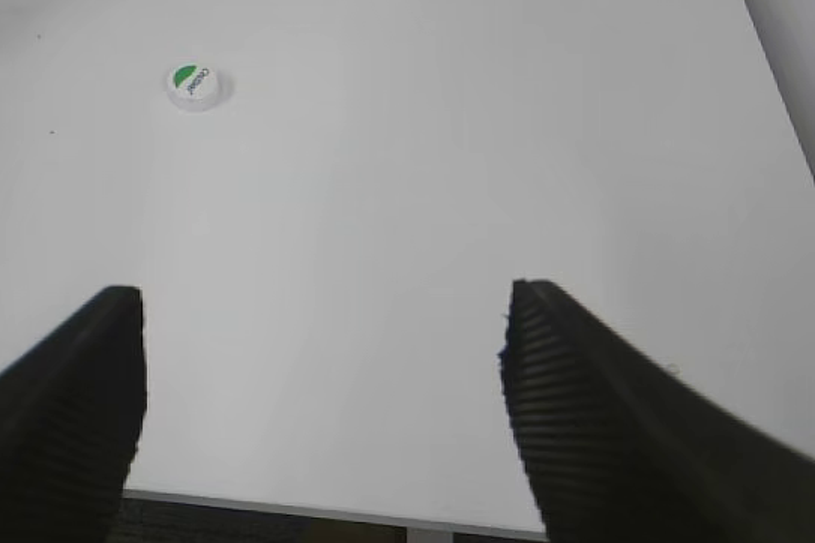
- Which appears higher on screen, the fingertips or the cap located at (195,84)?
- The cap located at (195,84).
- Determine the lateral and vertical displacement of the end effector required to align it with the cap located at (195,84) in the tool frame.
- Left by 8cm and down by 6cm.
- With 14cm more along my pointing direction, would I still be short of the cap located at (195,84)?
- Yes.
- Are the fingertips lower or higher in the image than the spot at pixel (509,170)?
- Lower.
